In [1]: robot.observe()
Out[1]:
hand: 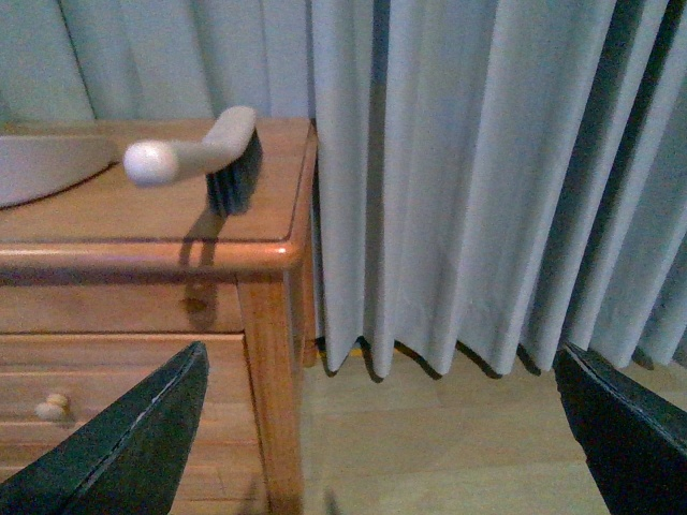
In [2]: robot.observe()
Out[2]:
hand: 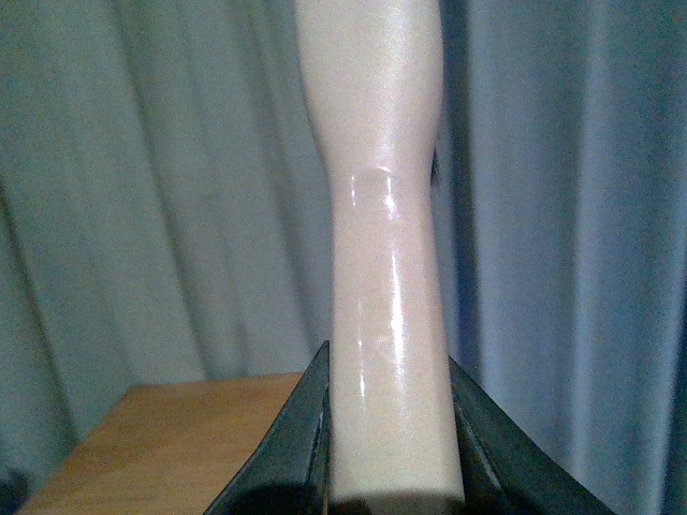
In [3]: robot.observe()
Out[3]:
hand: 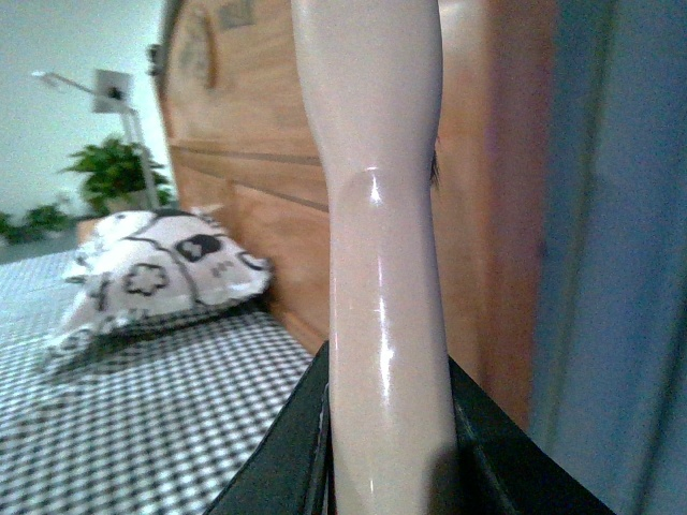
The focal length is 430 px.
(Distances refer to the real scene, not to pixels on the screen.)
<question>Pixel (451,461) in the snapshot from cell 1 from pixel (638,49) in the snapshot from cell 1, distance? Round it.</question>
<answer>Around 0.72 m, point to point.</answer>
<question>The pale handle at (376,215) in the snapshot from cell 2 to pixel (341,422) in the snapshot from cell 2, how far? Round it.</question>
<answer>They're about 0.04 m apart.</answer>
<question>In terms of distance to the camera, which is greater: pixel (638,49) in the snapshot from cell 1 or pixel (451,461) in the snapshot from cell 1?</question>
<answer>That's pixel (451,461) in the snapshot from cell 1.</answer>
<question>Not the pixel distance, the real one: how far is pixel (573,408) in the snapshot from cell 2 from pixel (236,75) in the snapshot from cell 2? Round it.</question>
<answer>approx 0.74 m</answer>
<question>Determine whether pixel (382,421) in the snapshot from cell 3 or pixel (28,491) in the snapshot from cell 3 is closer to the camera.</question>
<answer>Pixel (382,421) in the snapshot from cell 3 is in front.</answer>
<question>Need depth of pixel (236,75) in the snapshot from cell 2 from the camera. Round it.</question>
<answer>It's about 0.58 m away.</answer>
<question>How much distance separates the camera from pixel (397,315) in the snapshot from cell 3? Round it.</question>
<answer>Its depth is about 0.08 m.</answer>
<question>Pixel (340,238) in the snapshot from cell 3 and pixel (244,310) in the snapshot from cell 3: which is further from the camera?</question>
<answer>The farther one is pixel (244,310) in the snapshot from cell 3.</answer>
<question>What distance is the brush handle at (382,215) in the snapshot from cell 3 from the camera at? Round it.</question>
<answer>The depth is 0.09 m.</answer>
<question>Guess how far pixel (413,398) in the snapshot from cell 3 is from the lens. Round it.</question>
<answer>Approximately 0.08 m.</answer>
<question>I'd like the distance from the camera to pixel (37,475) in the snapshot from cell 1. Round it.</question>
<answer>Pixel (37,475) in the snapshot from cell 1 sits about 0.06 m away.</answer>
